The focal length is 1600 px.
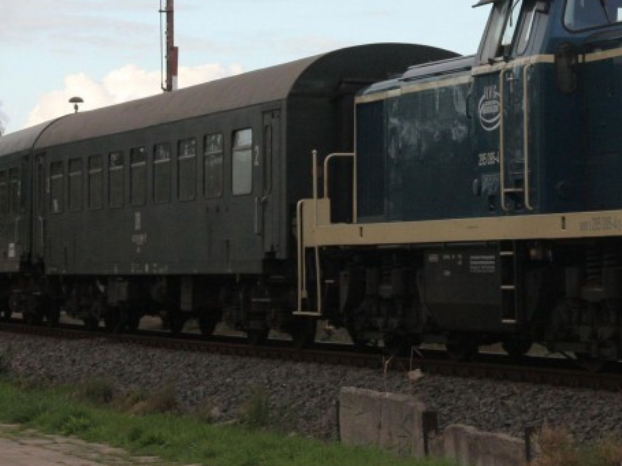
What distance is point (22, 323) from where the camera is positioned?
128ft

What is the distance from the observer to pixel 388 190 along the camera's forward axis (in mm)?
20795

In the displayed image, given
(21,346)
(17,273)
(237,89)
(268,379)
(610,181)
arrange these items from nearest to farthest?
(610,181) → (268,379) → (237,89) → (21,346) → (17,273)

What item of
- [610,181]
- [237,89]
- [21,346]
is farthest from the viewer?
[21,346]

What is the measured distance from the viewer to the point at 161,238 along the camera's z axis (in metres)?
27.2

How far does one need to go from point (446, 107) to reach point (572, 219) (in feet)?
11.8

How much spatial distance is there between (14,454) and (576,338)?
5963mm

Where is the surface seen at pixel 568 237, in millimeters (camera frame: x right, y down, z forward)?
(2585, 42, 16090)

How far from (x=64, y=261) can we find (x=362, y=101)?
1214 cm

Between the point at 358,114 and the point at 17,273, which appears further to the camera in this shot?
the point at 17,273

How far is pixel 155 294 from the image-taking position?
2871 centimetres

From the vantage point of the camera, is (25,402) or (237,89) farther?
(237,89)

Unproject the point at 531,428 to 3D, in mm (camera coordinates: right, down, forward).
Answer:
(1962, 1737, 14362)

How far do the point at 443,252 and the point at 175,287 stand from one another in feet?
33.2

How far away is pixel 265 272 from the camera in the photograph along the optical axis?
23.3 meters

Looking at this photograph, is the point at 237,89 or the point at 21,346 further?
the point at 21,346

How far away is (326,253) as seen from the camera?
2196 cm

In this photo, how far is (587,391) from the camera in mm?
15451

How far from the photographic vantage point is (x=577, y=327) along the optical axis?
17.2 meters

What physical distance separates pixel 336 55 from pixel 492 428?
30.0ft

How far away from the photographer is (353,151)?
2257 centimetres

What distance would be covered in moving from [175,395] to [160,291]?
8.13 metres

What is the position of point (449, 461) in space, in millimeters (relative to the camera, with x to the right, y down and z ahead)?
(1200, 1975, 14029)
